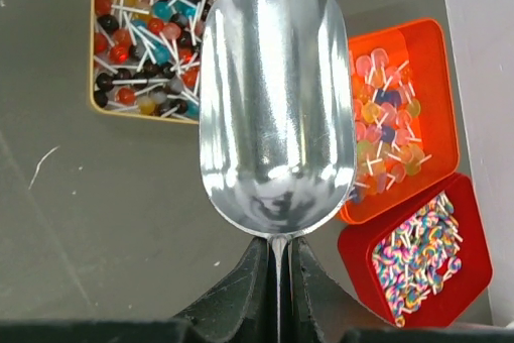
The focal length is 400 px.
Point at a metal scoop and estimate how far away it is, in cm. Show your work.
Location: (277, 130)
Opposite edges: (213, 205), (345, 199)
Span in pixels = √((345 − 213)² + (205 − 199)²) = 132 px
True span ≈ 4.7 cm
Depth = focal length × true span ÷ span in pixels = 400 × 4.7 ÷ 132 = 14.2 cm
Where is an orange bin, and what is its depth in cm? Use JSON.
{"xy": [416, 41], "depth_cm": 46.6}
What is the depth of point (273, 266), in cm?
11.2
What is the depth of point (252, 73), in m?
0.14
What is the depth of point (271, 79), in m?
0.14
